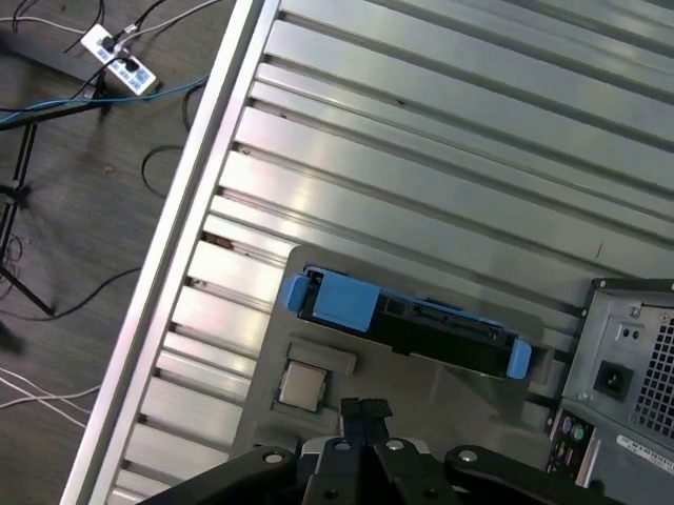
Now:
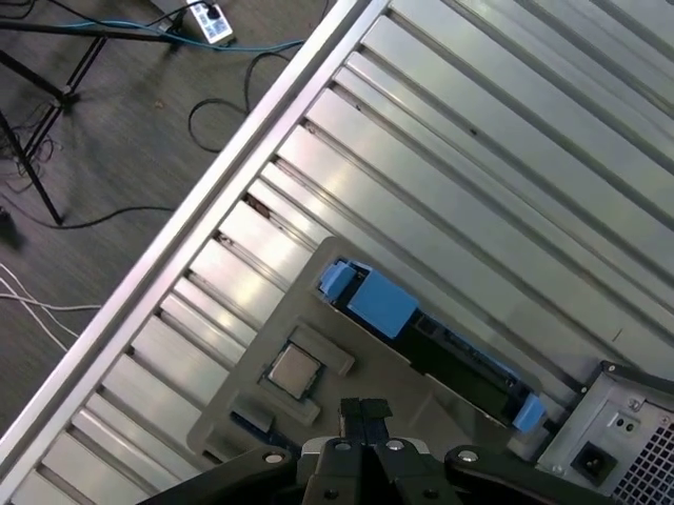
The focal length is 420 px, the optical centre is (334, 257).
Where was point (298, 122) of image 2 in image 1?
[230, 148]
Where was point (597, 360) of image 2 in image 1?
[588, 280]
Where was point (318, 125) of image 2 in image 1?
[250, 145]
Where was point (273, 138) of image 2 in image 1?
[211, 171]
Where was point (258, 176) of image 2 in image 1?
[209, 212]
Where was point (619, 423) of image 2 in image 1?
[625, 333]
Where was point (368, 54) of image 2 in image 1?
[275, 61]
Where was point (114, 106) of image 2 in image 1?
[66, 185]
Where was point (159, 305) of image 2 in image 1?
[155, 365]
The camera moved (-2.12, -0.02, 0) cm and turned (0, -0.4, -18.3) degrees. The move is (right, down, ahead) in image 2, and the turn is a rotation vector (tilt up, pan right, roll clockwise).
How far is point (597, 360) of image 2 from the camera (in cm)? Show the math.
In image 1: (588, 280)
Lens distortion: small
With the camera's turn undone = (588, 280) rotated by (0, 0.4, 18.3) degrees = (572, 359)
Disparity in x = 572 - 597 = -25 px
Pixels from centre = 572 - 334 = 238 px
Depth = (focal length * move right - pixels from centre * move ahead) / disparity = (420 * (-2.12) - 238 * 0) / (-25) = (-890.4 - 0) / (-25) = -890.4 / (-25) = 35.6 cm
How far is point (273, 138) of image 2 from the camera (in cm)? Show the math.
In image 1: (211, 171)
Lens distortion: small
With the camera's turn undone = (211, 171) rotated by (0, 0.4, 18.3) degrees = (247, 137)
Disparity in x = 247 - 273 = -26 px
Pixels from centre = 247 - 334 = -87 px
Depth = (focal length * move right - pixels from centre * move ahead) / disparity = (420 * (-2.12) - (-87) * 0) / (-26) = (-890.4 - 0) / (-26) = -890.4 / (-26) = 34.2 cm
